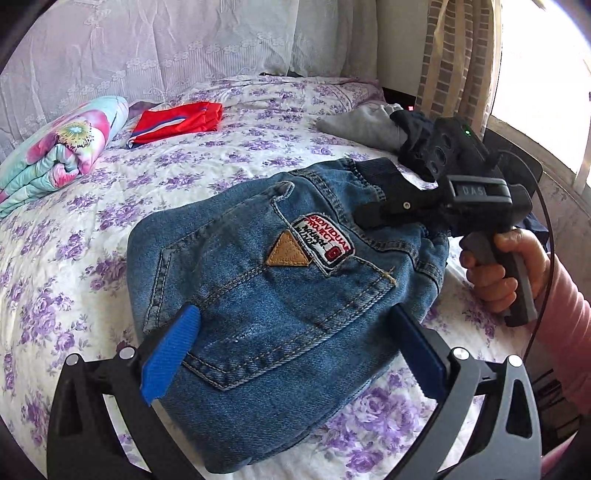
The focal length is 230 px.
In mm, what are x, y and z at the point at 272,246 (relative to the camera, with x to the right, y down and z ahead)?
(-11, 2, 121)

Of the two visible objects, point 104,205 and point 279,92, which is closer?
point 104,205

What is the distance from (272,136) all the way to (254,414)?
47.0cm

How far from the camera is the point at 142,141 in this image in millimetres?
394

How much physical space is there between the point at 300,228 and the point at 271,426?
10.2 cm

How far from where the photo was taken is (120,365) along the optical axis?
0.174 ft

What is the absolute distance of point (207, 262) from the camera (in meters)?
0.116

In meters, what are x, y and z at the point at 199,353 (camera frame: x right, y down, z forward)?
(-0.043, 0.051, 0.089)

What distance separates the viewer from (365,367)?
0.086 meters

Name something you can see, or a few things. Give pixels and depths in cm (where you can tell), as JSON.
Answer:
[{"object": "folded red garment", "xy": [177, 120], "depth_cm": 44.2}, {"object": "rolled floral blanket", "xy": [55, 148]}, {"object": "curtain", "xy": [458, 67]}, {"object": "flowered bedsheet", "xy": [74, 266]}]

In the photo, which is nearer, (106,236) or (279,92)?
(106,236)

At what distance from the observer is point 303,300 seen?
103 mm

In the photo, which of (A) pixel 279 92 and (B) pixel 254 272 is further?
(A) pixel 279 92

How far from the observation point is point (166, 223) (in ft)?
0.457

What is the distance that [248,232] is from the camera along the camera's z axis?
12.5 centimetres

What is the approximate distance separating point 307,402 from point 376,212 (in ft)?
0.375

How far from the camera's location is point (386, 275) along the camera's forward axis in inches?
4.31

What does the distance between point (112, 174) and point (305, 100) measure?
0.580m
